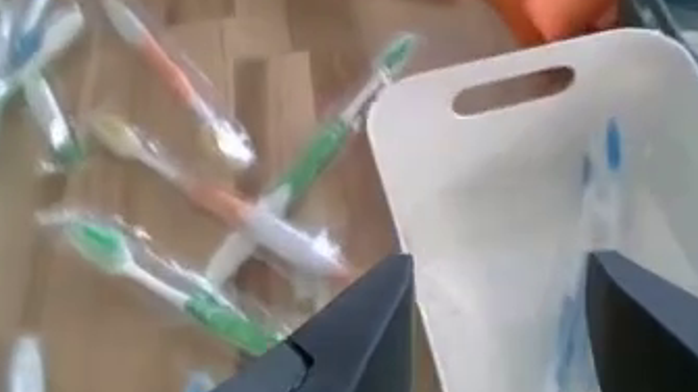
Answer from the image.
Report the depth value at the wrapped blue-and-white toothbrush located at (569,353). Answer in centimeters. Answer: 27.3cm.
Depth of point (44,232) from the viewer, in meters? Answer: 0.357m.
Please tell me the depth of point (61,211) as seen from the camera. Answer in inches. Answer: 14.3in.
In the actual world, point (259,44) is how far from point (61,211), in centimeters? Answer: 14.2cm.
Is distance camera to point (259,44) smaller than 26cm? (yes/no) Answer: No.
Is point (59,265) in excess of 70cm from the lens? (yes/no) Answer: No.
